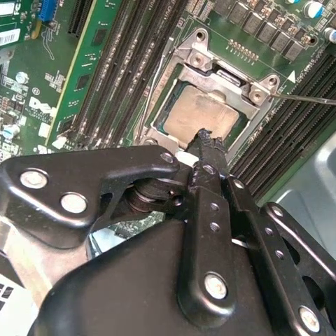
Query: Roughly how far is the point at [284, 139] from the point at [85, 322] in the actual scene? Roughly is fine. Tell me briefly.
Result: Just about 19 cm.
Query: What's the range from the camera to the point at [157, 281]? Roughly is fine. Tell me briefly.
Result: Approximately 6 cm.
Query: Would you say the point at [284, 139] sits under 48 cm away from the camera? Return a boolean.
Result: true
